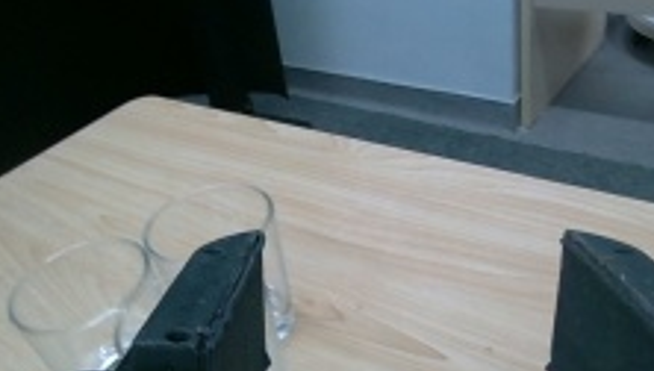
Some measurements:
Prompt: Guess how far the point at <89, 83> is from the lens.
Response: Roughly 1.61 m from the viewpoint.

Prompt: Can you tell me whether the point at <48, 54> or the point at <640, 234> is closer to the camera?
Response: The point at <640, 234> is nearer the lens.

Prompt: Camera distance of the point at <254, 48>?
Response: Estimated at 1.73 m.

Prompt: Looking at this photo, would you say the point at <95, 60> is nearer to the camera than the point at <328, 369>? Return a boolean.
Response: false

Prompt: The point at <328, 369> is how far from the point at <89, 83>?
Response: Best guess: 1.42 m.

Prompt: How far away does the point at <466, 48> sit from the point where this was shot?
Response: Depth: 1.65 m.

